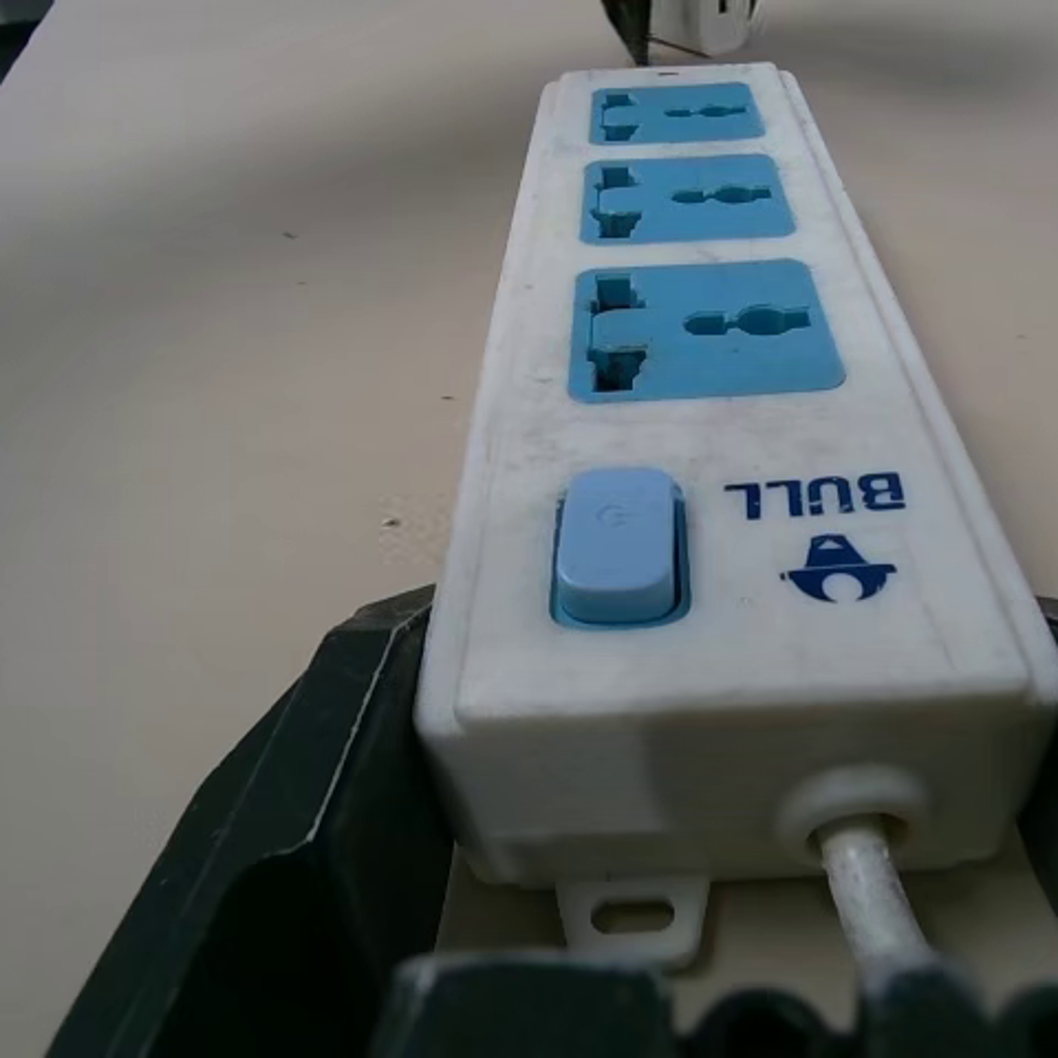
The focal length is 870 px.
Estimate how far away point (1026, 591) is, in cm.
7.8
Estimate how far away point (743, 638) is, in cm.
7.5
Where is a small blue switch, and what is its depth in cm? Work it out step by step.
Position in the image: (613, 560)
Opposite edges: (559, 544), (678, 548)
Apparent size = sqrt((678 - 559)^2 + (548 - 544)^2) = 119 px
Real size: about 1.1 cm
Depth = focal length * real size / apparent size = 870 * 1.1 / 119 = 8.0 cm
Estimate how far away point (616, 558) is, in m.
0.08
